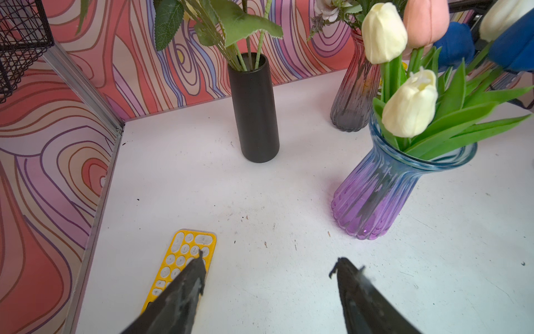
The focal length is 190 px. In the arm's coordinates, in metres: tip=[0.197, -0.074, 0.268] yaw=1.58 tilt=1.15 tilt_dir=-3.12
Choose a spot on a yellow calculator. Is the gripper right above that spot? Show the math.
Yellow calculator: pixel (192, 241)
Spot straight below the gripper: (273, 307)
Offset right in the picture: about -0.155 m
Offset up in the picture: about 0.096 m
Picture right, in the arm's axes = (cos(yaw), sin(yaw)) = (cos(1.58), sin(1.58)) = (-0.009, 1.000)
Picture up, in the arm's axes = (-sin(yaw), cos(yaw)) = (-1.000, -0.009)
Move = offset right * picture right + offset up * picture up = -0.155 * (-0.009, 1.000) + 0.096 * (-1.000, -0.009) = (-0.095, -0.156) m
New position = tip + move = (0.197, -0.074) + (-0.095, -0.156) = (0.102, -0.230) m
Distance to move = sqrt((-0.095)^2 + (-0.156)^2) = 0.183 m
Lined up (within 0.02 m)? 0.183 >= 0.02, so no
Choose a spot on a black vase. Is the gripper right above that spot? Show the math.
Black vase: pixel (251, 85)
Spot straight below the gripper: (273, 307)
Offset right in the picture: about -0.030 m
Offset up in the picture: about 0.274 m
Picture right, in the arm's axes = (cos(yaw), sin(yaw)) = (cos(1.58), sin(1.58)) = (-0.009, 1.000)
Picture up, in the arm's axes = (-sin(yaw), cos(yaw)) = (-1.000, -0.009)
Move = offset right * picture right + offset up * picture up = -0.030 * (-0.009, 1.000) + 0.274 * (-1.000, -0.009) = (-0.274, -0.032) m
New position = tip + move = (0.197, -0.074) + (-0.274, -0.032) = (-0.077, -0.106) m
Distance to move = sqrt((-0.274)^2 + (-0.032)^2) = 0.276 m
Lined up (within 0.02 m)? 0.276 >= 0.02, so no
